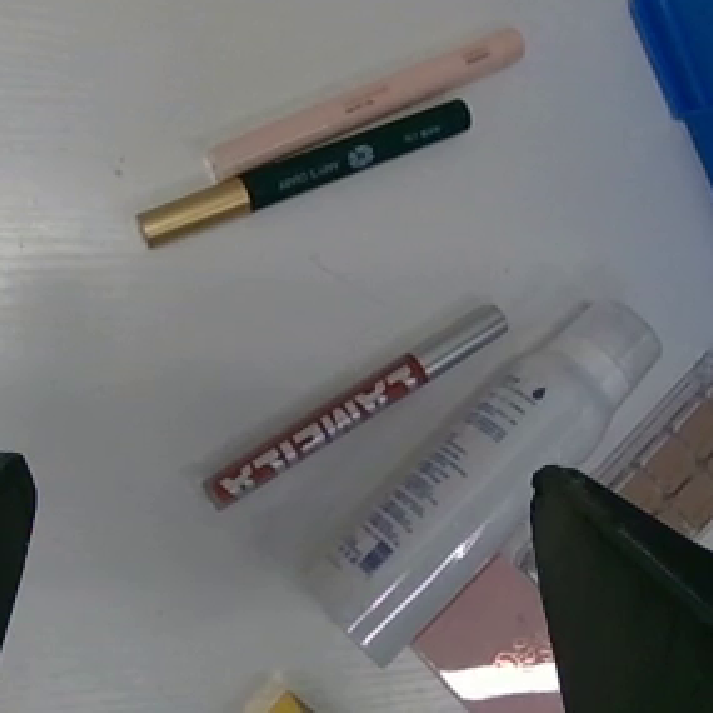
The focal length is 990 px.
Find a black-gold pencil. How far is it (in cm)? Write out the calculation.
Pixel: (311, 171)
Endpoints: (140, 231), (469, 112)
Size in the image = √((469 − 140)² + (231 − 112)²) = 350 px
Physical size ≈ 13.1 cm
Depth = focal length × physical size ÷ size in the image = 990 × 13.1 ÷ 350 = 37.1 cm
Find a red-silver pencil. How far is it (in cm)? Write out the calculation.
Pixel: (341, 419)
Endpoints: (209, 497), (502, 315)
Size in the image = √((502 − 209)² + (497 − 315)²) = 345 px
Physical size ≈ 13.2 cm
Depth = focal length × physical size ÷ size in the image = 990 × 13.2 ÷ 345 = 37.9 cm
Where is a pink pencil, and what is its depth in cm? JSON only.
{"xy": [366, 101], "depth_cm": 36.0}
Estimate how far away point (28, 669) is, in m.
0.350
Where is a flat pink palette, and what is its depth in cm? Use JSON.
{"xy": [501, 644], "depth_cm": 39.1}
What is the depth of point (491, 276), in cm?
38.9
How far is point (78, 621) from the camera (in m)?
0.354
